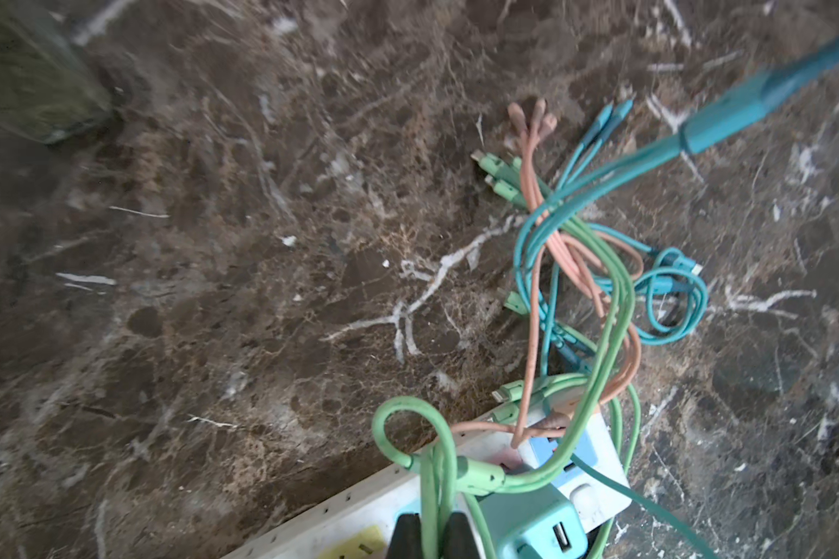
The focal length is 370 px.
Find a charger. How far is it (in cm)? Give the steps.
Location: (534, 519)
Endpoints: (493, 548), (580, 518)
Apparent size = √((580 - 493)² + (548 - 518)²) = 92 px
Actual size ≈ 4.0 cm
Depth = focal length · actual size / apparent size = 370 · 4.0 / 92 = 16.1 cm
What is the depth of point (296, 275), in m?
0.211
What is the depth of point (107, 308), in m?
0.193
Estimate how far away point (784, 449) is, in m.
0.275
